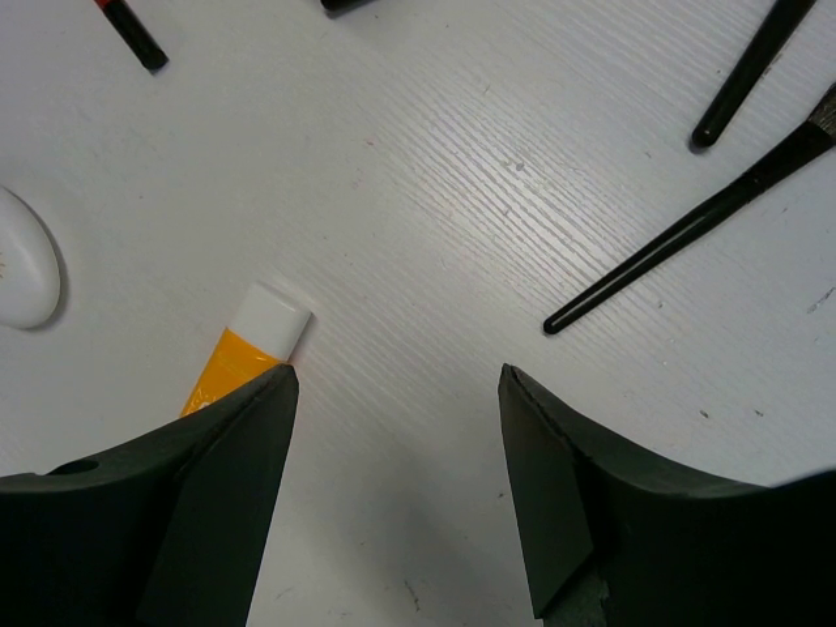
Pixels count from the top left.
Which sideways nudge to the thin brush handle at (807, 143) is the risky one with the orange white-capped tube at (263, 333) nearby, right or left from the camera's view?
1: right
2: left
2
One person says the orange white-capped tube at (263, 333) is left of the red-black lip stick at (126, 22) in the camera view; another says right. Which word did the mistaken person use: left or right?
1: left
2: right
1
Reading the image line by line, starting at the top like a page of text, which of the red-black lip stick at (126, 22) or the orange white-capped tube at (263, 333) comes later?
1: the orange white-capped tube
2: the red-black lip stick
1
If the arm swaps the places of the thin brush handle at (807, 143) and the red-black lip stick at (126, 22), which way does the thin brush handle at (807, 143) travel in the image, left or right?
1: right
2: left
2
